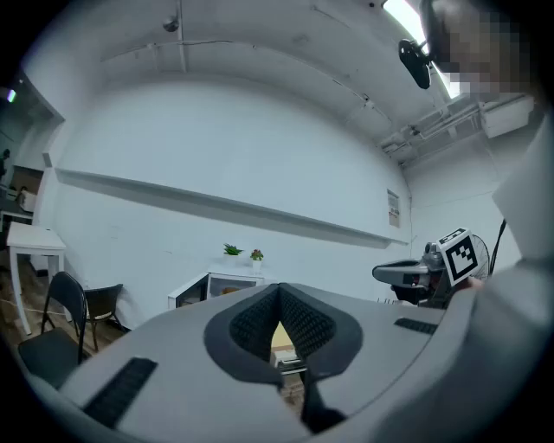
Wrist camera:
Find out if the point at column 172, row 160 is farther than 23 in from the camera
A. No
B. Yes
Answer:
B.
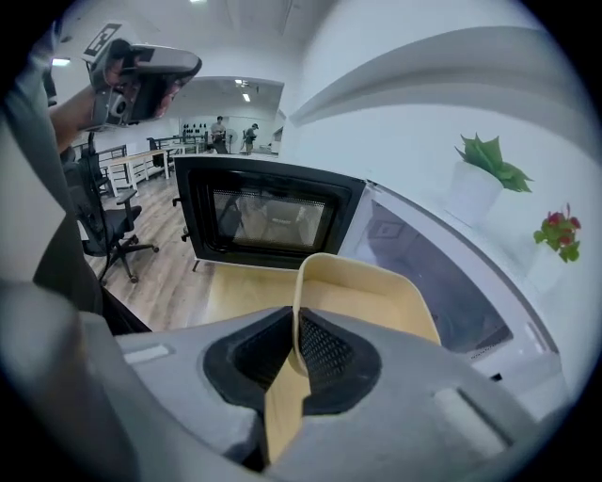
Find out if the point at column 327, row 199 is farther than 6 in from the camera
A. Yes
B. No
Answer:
A.
